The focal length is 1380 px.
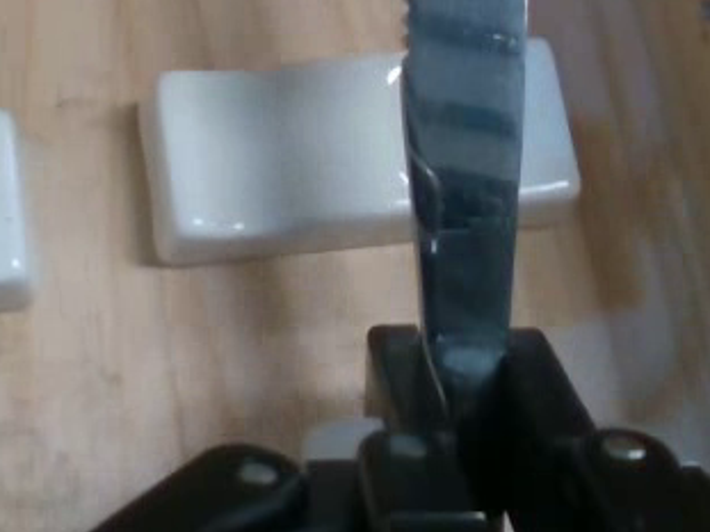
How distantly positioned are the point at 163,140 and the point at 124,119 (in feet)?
0.058

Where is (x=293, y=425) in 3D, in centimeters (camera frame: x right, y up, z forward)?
(-1.1, -2.8, 24.6)

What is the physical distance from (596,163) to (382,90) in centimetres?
4.9

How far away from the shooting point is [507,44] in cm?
16.9

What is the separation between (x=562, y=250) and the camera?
26.6 centimetres

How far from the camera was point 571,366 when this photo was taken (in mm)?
261

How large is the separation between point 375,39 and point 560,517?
143 mm

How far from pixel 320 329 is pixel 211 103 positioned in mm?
46

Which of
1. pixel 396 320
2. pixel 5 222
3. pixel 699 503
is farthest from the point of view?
pixel 396 320

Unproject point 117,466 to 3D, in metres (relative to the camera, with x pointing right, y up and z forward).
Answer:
(-0.041, -0.035, 0.238)

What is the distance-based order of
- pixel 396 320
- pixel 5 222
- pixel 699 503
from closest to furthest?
pixel 699 503, pixel 5 222, pixel 396 320

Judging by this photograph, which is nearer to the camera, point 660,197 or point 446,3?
point 446,3

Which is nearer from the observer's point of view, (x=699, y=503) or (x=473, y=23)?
(x=699, y=503)

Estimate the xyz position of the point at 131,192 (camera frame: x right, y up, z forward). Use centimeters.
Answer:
(-4.1, 1.3, 25.2)

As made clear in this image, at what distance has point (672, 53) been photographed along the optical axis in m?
0.268

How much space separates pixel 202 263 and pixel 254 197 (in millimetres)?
18

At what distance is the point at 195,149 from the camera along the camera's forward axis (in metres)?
0.241

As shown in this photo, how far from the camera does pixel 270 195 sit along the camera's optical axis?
0.792 feet

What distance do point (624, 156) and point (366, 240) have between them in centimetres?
5.6

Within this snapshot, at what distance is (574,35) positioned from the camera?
27.9 cm

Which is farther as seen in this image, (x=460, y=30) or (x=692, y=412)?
(x=692, y=412)

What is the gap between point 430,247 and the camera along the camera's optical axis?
0.174m

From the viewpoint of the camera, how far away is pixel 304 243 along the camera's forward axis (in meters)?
0.249
